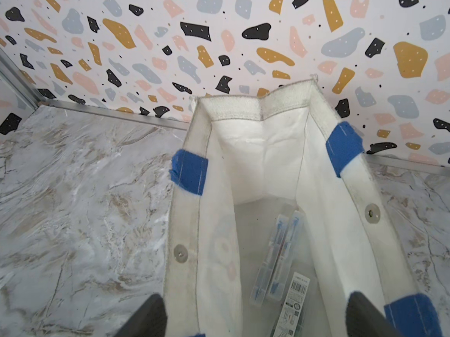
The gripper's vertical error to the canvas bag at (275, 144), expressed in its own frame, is 4.3 cm down.
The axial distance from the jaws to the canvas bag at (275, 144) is 24.4 cm.
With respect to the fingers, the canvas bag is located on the right.
